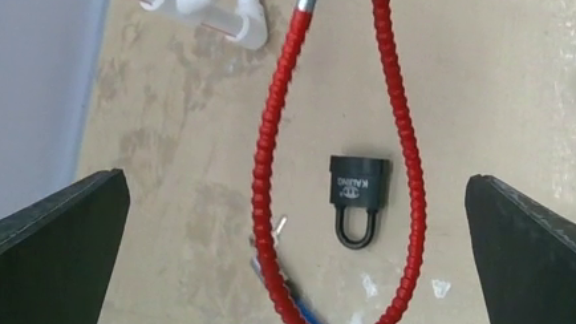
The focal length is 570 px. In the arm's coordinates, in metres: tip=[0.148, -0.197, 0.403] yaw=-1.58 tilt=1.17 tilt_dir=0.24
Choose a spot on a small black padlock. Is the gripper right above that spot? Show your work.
Small black padlock: at (359, 195)
Going straight down, the gripper lands at: (551, 224)
Offset right in the picture ~ -0.165 m
Offset up in the picture ~ 0.029 m
Picture right, in the arm's axes = (cos(yaw), sin(yaw)) = (cos(-1.58), sin(-1.58)) = (-0.009, -1.000)
Picture up, in the arm's axes = (-sin(yaw), cos(yaw)) = (1.000, -0.009)
Move = offset right * picture right + offset up * picture up = -0.165 * (-0.009, -1.000) + 0.029 * (1.000, -0.009) = (0.030, 0.165) m
New position = tip + move = (0.148, -0.197) + (0.030, 0.165) = (0.178, -0.032) m
Length of the move = sqrt(0.030**2 + 0.165**2) = 0.168 m
Lined up (within 0.02 m)? 0.168 >= 0.02, so no
